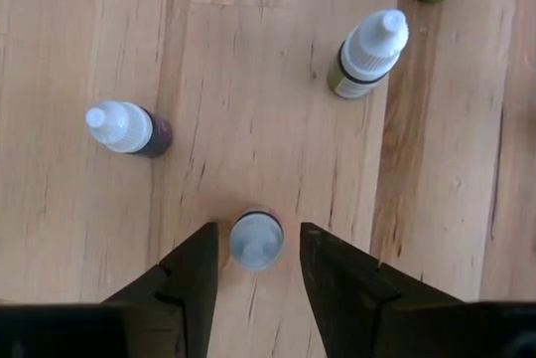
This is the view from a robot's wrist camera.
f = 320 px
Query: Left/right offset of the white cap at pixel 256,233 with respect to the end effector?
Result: Left 0.3 cm
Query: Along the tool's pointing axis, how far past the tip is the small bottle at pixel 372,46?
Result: 0.6 cm
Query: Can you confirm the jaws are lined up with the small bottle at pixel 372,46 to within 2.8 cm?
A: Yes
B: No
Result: B: No
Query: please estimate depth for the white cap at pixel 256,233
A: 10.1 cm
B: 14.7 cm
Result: A: 10.1 cm
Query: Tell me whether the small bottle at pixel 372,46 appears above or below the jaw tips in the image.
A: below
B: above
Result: B: above
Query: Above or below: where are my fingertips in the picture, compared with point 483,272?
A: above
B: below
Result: A: above
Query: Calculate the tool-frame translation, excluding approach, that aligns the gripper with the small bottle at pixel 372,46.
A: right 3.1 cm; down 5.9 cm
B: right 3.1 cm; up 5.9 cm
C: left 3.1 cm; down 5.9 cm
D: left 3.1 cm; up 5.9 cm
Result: B: right 3.1 cm; up 5.9 cm
